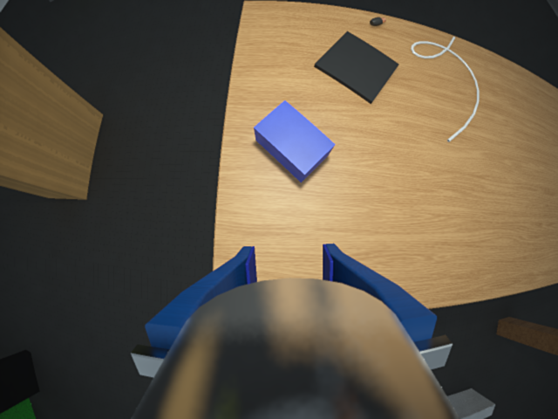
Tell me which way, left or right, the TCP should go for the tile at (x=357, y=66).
right
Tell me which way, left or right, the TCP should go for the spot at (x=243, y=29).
left
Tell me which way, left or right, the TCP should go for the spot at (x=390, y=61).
right
